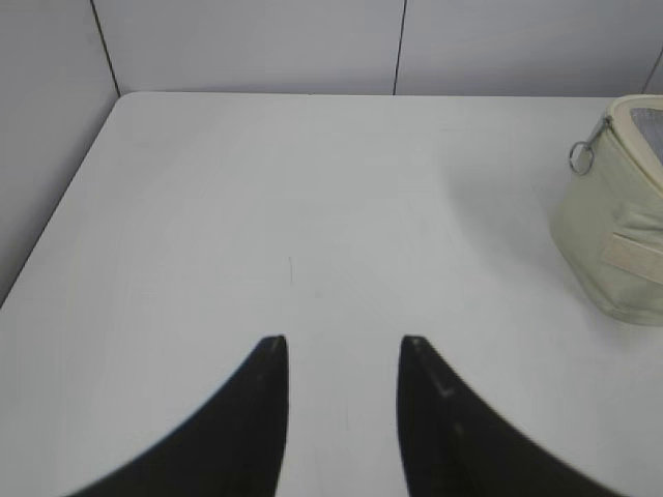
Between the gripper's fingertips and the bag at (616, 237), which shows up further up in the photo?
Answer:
In the photo, the bag at (616, 237) appears further up.
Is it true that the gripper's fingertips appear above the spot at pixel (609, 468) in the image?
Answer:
Yes.
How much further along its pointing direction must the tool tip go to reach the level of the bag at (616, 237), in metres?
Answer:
About 0.231 m along the axis.
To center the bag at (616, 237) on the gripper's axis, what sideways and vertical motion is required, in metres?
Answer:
It's 0.191 m right and 0.054 m down in the gripper's frame.
